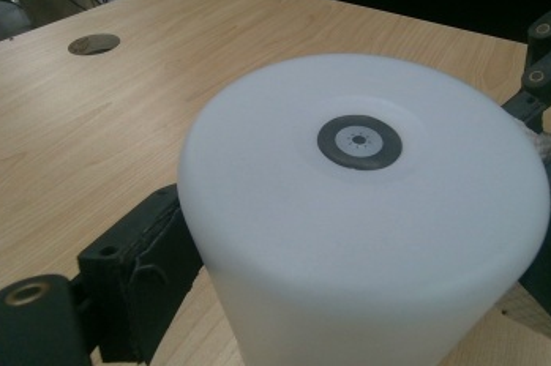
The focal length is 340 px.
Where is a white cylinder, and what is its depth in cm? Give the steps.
Pixel: (365, 191)
Endpoints: (183, 209), (548, 209)
Apparent size = 548 - 183 = 365 px
Actual size: about 6.7 cm
Depth = focal length * actual size / apparent size = 340 * 6.7 / 365 = 6.2 cm
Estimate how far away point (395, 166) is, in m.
0.07
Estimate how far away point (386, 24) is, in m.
0.41
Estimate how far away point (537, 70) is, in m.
0.13
